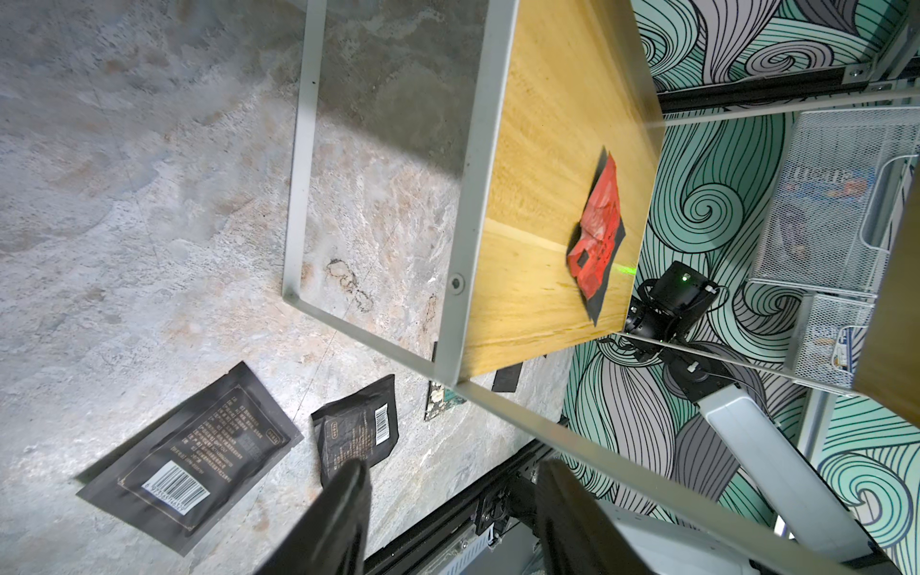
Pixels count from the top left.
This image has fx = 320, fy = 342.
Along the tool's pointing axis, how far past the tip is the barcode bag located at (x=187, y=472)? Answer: 69 mm
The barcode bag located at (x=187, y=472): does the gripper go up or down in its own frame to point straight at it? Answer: down
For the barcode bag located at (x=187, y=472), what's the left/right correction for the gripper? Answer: 166 mm to the left
